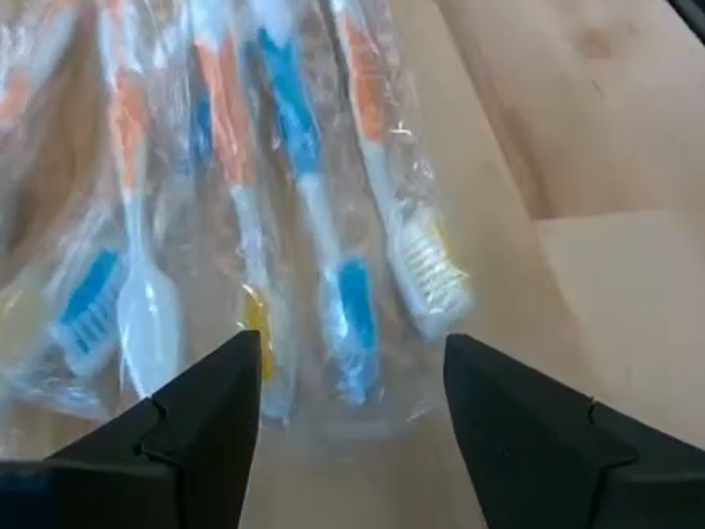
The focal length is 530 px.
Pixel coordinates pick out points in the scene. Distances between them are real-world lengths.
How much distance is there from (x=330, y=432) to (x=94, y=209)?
0.312ft

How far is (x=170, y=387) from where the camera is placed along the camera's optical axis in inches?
3.01

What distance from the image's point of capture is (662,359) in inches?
6.21

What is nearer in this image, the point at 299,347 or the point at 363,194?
the point at 299,347

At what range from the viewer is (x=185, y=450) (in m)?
0.060

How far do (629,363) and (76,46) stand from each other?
0.213 metres

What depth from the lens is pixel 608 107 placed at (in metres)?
0.199

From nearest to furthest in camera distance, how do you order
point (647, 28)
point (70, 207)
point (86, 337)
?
1. point (86, 337)
2. point (70, 207)
3. point (647, 28)

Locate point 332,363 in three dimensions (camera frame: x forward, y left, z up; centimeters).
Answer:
(13.8, 0.6, -2.6)

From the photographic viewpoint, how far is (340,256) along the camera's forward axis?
0.144 m

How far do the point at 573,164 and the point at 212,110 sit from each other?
0.126m

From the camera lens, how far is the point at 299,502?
123 millimetres

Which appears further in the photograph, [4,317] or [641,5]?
[641,5]

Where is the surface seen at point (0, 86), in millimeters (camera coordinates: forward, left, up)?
(173, 124, 63)

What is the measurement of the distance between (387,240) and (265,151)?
5.0 cm

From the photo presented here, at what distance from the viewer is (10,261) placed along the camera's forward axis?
14.1 centimetres

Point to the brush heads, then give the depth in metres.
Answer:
(429,269), 0.145 metres

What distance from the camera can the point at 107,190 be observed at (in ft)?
0.509
